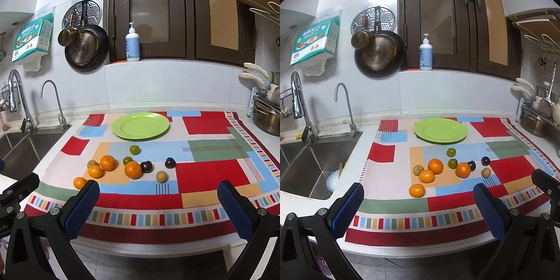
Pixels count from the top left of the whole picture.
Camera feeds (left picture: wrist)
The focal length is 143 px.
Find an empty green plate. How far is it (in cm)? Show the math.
Pixel: (140, 125)
Opposite edges: (110, 127), (170, 125)
Apparent size = √((170 - 110)² + (127 - 125)²) = 60 px
Real size ≈ 22.2 cm
Distance from the camera = focal length · real size / apparent size = 143 · 22.2 / 60 = 52.9 cm
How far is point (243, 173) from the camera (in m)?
0.328
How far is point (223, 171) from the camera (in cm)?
34.0
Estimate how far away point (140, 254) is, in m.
0.176
